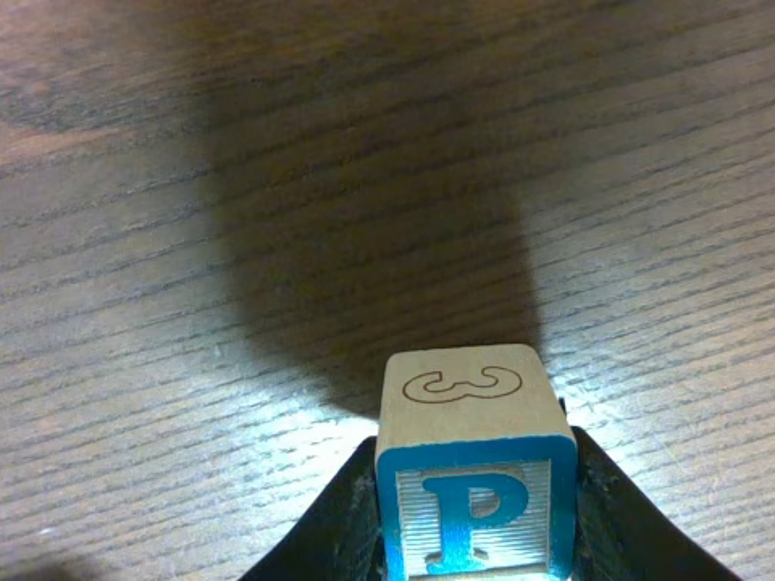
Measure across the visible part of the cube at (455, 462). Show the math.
Physical size ≈ 2.9 cm
Edges: (376, 463), (575, 461)
Size in pixels = √((575 − 376)² + (463 − 461)²) = 199 px
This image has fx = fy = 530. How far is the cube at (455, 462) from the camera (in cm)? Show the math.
Depth = focal length × physical size / size in pixels = 530 × 2.9 / 199 = 7.7 cm
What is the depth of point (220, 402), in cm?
10.3
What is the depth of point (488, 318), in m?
0.102
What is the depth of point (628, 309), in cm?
10.5
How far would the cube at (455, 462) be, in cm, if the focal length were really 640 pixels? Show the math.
Depth = focal length × physical size / size in pixels = 640 × 2.9 / 199 = 9.3 cm
